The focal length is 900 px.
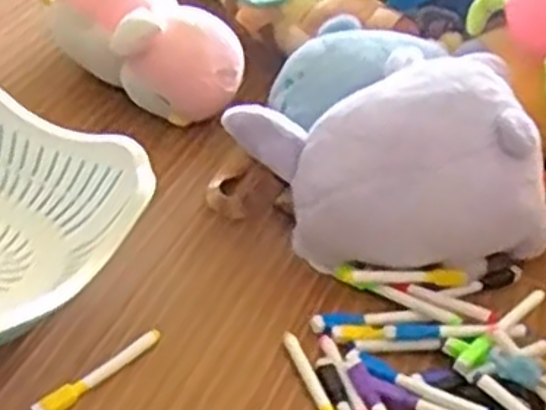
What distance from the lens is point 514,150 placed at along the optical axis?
0.710 metres

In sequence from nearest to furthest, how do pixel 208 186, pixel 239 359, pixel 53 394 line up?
pixel 53 394 < pixel 239 359 < pixel 208 186

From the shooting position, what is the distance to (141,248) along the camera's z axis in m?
0.753

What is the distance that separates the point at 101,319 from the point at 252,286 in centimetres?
13.3

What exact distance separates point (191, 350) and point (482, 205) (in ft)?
0.847

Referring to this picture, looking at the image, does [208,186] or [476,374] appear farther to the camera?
[208,186]

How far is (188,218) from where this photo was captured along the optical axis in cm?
79.9

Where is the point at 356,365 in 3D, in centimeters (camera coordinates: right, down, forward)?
(6.2, 11.9, 66.9)

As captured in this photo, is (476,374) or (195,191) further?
(195,191)

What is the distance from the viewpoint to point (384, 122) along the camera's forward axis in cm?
71.3

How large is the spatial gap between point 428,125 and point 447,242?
0.340ft

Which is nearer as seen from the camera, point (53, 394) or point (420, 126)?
point (53, 394)

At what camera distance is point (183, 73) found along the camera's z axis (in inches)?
33.13

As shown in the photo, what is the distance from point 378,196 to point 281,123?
0.342ft

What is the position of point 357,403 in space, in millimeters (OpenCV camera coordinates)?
(60, 142, 644)

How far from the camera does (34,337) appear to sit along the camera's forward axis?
2.150 ft

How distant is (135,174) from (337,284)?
18.8cm

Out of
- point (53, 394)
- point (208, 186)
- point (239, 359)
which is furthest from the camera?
point (208, 186)

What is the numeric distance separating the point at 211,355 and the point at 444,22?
486mm

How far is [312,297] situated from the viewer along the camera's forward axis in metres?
0.732

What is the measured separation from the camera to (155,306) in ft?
2.305

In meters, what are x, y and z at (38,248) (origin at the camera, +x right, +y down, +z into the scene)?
(-0.190, 0.035, 0.714)

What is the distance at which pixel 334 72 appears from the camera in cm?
82.6
